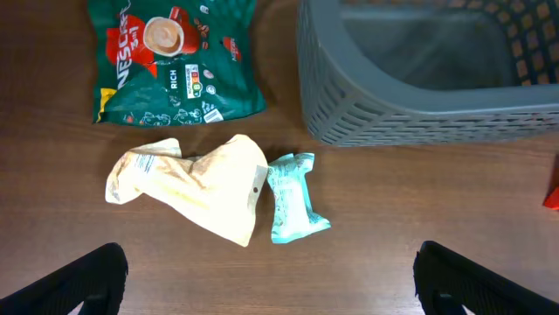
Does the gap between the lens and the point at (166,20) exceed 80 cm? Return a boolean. False
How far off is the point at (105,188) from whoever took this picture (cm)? Approximately 39.8 cm
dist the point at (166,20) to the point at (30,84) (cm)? Approximately 23.7 cm
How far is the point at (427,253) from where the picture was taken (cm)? Approximately 8.8 cm
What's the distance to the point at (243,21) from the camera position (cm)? Approximately 44.4 cm
